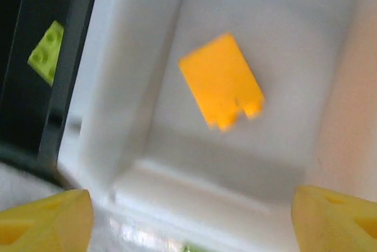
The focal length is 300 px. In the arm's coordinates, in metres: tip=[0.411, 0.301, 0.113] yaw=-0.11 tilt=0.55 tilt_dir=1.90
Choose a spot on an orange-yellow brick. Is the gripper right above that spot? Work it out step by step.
Orange-yellow brick: at (220, 81)
Where the gripper would land: (228, 153)
Offset right in the picture ≈ 0.001 m
Offset up in the picture ≈ 0.042 m
Picture right, in the arm's axes = (cos(yaw), sin(yaw)) = (cos(-0.11), sin(-0.11)) = (0.994, -0.110)
Picture up, in the arm's axes = (-sin(yaw), cos(yaw)) = (0.110, 0.994)
Move = offset right × picture right + offset up × picture up = 0.001 × (0.994, -0.110) + 0.042 × (0.110, 0.994) = (0.006, 0.042) m
Goal = tip + move = (0.411, 0.301) + (0.006, 0.042) = (0.417, 0.343) m
Distance to move = √(0.006² + 0.042²) = 0.042 m
Lined up (within 0.02 m)? 0.042 ≥ 0.02, so no
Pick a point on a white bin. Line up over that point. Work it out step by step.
White bin: at (134, 58)
Where the gripper would land: (228, 153)
Offset right in the picture ≈ -0.037 m
Offset up in the picture ≈ 0.053 m
Picture right, in the arm's axes = (cos(yaw), sin(yaw)) = (cos(-0.11), sin(-0.11)) = (0.994, -0.110)
Picture up, in the arm's axes = (-sin(yaw), cos(yaw)) = (0.110, 0.994)
Move = offset right × picture right + offset up × picture up = -0.037 × (0.994, -0.110) + 0.053 × (0.110, 0.994) = (-0.031, 0.057) m
Goal = tip + move = (0.411, 0.301) + (-0.031, 0.057) = (0.380, 0.358) m
Distance to move = √((-0.031)² + 0.057²) = 0.065 m
Already lined up (within 0.02 m)? 0.065 ≥ 0.02, so no
